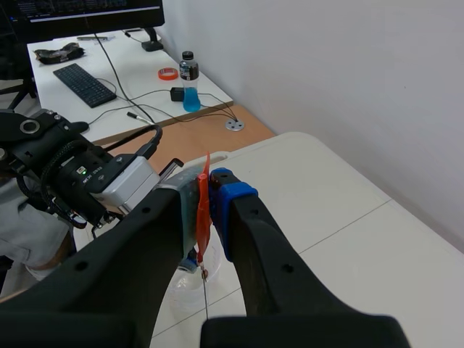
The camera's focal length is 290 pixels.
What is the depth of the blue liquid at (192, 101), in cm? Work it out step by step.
Real span: about 9.6 cm
Edges: (192, 88), (192, 112)
Apparent span = 112 - 88 = 24 px
Depth = focal length * real span / apparent span = 290 * 9.6 / 24 = 116.0 cm
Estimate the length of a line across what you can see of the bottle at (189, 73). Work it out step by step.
Real span: about 22.7 cm
Edges: (187, 51), (193, 110)
Apparent span = sqrt((193 - 187)^2 + (110 - 51)^2) = 59 px
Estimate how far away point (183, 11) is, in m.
1.311
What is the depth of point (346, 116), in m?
0.758
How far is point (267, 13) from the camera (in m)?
0.858
